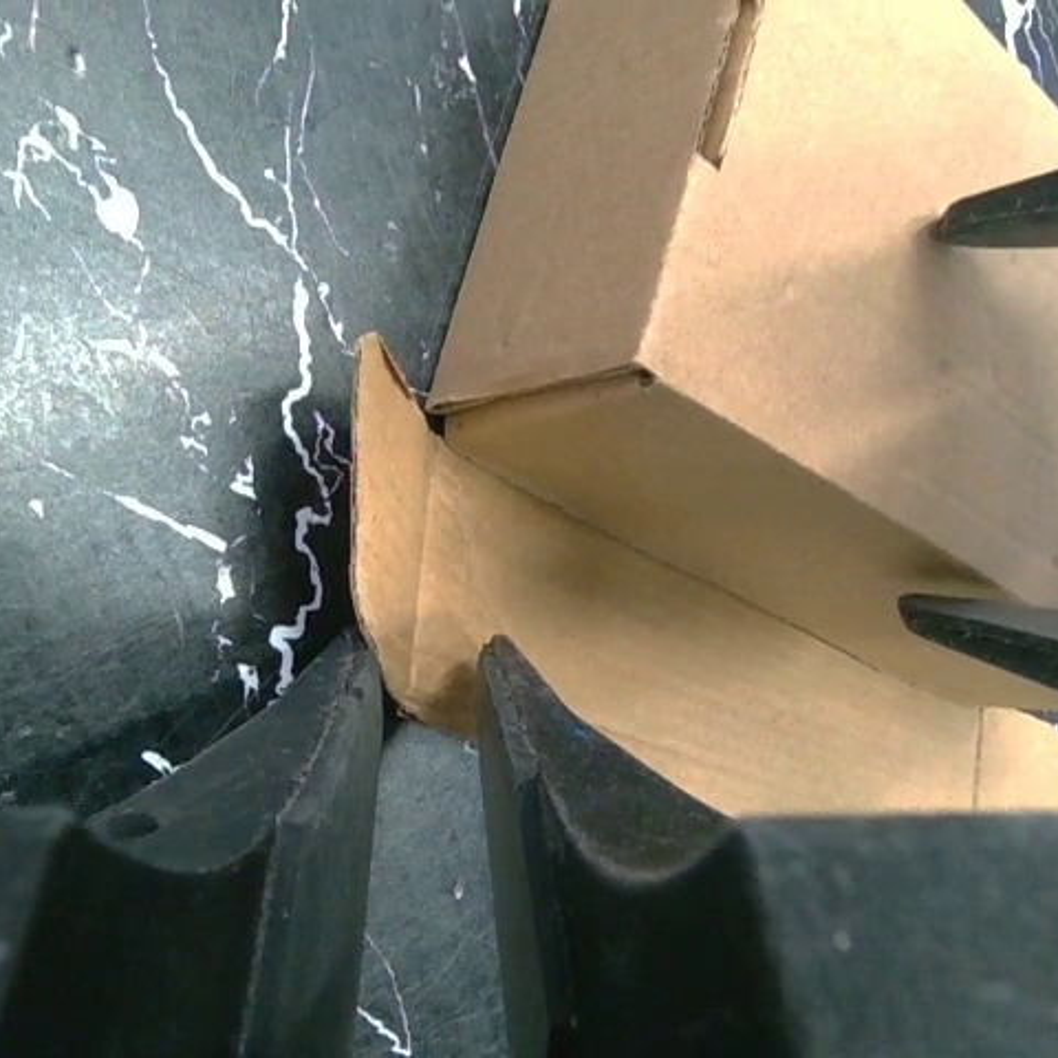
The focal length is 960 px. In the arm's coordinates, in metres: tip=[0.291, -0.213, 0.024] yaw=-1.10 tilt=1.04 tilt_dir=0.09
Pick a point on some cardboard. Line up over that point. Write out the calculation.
Cardboard: pixel (858, 413)
Where the gripper would land: (412, 650)
Gap right in the picture ≈ 0.046 m
Gap up in the picture ≈ 0.035 m
Picture right, in the arm's axes = (cos(yaw), sin(yaw)) = (cos(-1.10), sin(-1.10)) = (0.454, -0.891)
Picture up, in the arm's axes = (-sin(yaw), cos(yaw)) = (0.891, 0.454)
Move = gap right × picture right + gap up × picture up = 0.046 × (0.454, -0.891) + 0.035 × (0.891, 0.454) = (0.052, -0.025) m
Goal = tip + move = (0.291, -0.213) + (0.052, -0.025) = (0.343, -0.238) m
Length of the move = √(0.052² + (-0.025)²) = 0.058 m
Already lined up (within 0.02 m)? 0.058 ≥ 0.02, so no
